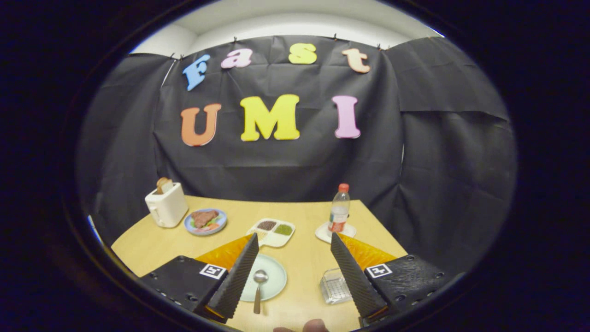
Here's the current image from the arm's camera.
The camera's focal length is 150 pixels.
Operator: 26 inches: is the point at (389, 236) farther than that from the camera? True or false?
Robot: false
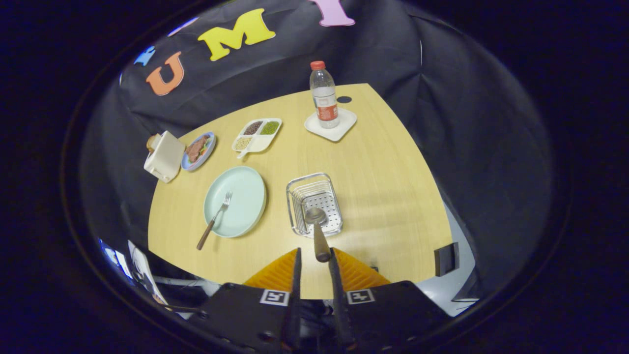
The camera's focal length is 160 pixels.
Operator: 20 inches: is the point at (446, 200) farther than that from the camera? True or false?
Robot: true
